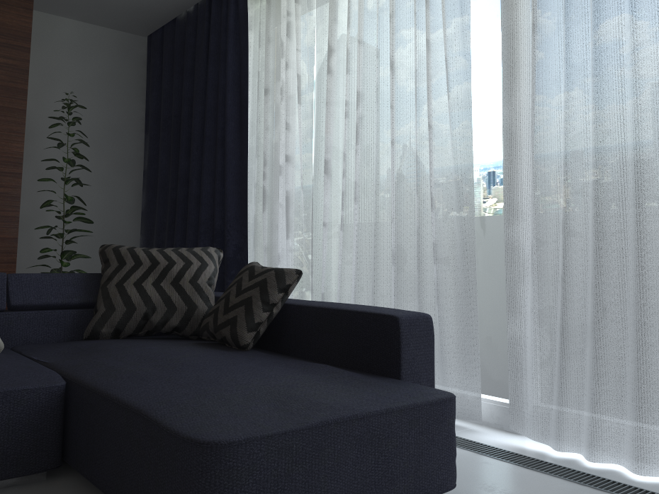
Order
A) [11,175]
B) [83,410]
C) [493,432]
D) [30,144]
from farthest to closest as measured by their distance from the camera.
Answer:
[30,144], [11,175], [493,432], [83,410]

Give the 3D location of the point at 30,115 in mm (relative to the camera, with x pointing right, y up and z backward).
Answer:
(-2242, 984, -4595)

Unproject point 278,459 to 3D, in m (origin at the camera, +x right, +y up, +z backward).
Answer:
(-0.12, -0.47, -1.45)

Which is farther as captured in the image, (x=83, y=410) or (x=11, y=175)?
(x=11, y=175)

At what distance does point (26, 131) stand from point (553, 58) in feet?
12.6

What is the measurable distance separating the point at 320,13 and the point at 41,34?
8.07ft

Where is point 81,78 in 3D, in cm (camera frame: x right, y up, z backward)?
(-196, 133, -483)

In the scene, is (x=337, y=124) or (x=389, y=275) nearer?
(x=389, y=275)

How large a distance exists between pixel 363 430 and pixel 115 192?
3.95m

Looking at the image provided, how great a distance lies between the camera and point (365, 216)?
3.17 m

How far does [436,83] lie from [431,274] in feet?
2.86

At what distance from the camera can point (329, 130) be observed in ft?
10.9

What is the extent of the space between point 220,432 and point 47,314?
1.66m

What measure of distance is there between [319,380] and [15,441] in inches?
35.4

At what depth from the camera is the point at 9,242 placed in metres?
3.57

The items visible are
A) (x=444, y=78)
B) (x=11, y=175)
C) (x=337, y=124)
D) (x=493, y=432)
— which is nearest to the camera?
(x=493, y=432)

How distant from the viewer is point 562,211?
7.55 ft

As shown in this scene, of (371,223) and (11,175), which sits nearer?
(371,223)

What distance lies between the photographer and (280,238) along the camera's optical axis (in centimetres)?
371

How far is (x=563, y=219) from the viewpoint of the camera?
2.26 m

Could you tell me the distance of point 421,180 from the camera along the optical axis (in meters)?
2.87

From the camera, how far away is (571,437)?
7.46 ft

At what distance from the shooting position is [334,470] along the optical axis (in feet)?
5.10
